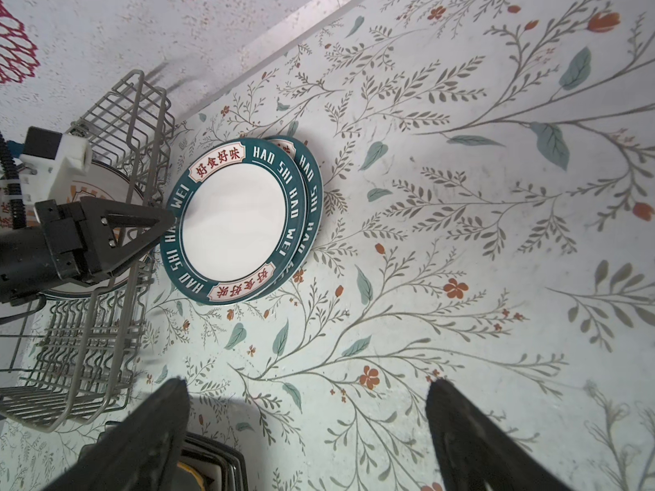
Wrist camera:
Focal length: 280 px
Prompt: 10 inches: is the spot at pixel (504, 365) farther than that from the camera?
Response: nope

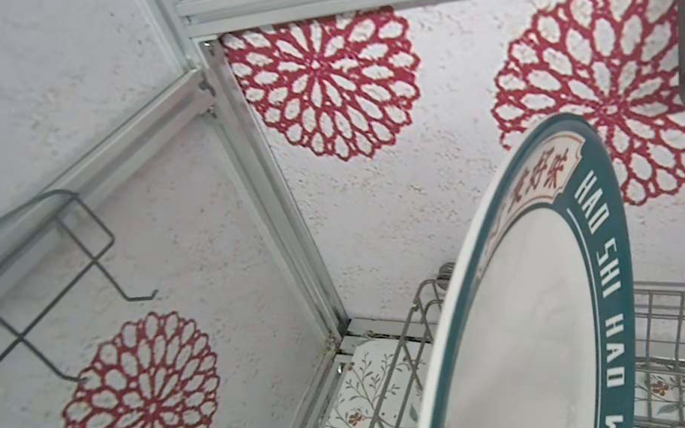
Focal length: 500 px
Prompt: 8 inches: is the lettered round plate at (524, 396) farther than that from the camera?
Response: nope

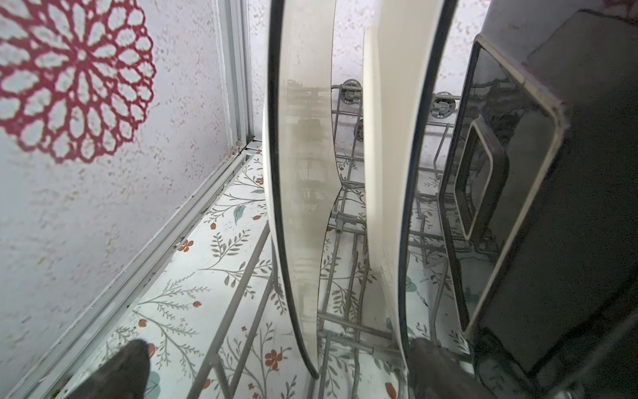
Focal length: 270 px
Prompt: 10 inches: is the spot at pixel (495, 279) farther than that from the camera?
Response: nope

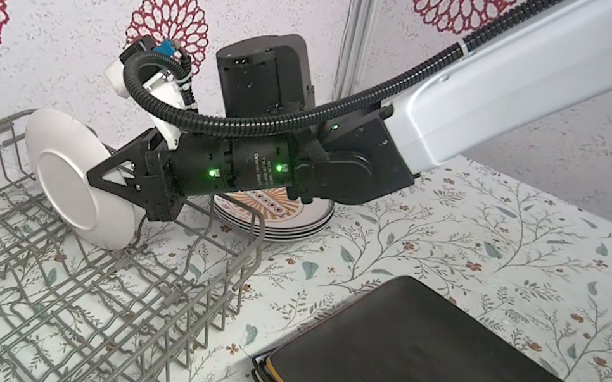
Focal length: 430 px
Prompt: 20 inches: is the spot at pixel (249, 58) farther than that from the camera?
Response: nope

